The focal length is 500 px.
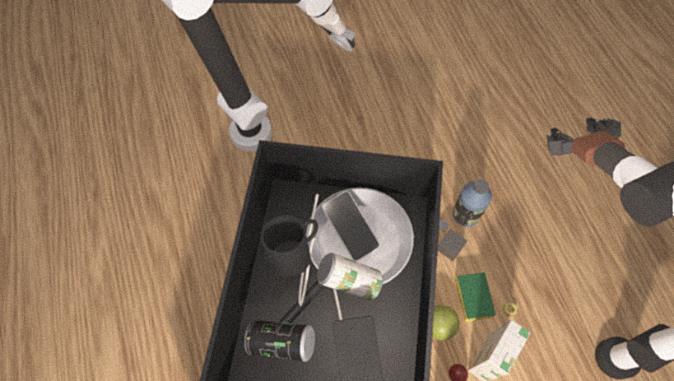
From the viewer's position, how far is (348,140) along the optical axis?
1277 mm

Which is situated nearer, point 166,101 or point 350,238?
point 350,238

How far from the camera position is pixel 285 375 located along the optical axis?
1.029 m

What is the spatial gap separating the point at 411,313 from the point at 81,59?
114.7cm

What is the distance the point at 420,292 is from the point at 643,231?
1.787ft

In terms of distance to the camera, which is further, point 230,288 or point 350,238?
point 350,238

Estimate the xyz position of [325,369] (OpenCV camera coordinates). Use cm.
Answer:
(-2.4, 37.4, 103.2)

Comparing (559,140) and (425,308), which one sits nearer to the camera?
(559,140)

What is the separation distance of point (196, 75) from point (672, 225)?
49.66 inches

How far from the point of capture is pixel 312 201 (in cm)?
120.1

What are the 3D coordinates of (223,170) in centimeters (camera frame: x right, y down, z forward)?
(-28.6, -5.0, 124.7)

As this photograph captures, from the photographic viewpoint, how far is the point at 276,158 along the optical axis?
113.0cm

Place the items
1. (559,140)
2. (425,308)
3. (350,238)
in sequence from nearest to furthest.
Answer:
(559,140), (425,308), (350,238)

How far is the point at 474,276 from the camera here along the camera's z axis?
1.080m

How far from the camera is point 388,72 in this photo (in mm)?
1368

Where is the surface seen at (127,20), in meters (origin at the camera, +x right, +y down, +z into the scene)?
(-0.624, -0.507, 1.478)

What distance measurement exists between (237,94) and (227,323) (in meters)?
0.485

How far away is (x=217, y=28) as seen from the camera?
0.918m

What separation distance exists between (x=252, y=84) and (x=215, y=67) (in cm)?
37.8

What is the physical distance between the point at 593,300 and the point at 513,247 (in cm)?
20.0

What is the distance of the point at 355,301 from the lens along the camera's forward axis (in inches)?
43.01

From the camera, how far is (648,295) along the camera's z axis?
1086 millimetres

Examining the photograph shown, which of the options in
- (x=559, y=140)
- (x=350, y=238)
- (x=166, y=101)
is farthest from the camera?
(x=166, y=101)
